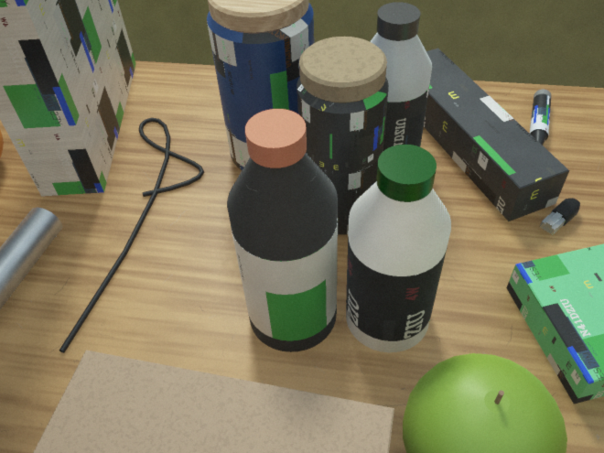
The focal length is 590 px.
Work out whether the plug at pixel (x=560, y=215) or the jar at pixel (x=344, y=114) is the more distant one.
the plug
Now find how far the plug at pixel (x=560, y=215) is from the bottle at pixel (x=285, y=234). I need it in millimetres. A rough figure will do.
252 mm
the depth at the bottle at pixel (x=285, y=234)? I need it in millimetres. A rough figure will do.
305 mm
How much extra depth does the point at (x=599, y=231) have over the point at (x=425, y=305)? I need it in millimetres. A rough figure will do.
93 mm
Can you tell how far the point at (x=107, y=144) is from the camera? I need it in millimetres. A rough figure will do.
517 mm
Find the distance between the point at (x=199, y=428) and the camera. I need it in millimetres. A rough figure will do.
291 mm
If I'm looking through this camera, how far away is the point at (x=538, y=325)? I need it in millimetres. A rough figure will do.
385 mm
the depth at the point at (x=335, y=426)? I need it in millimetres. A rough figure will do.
289 mm
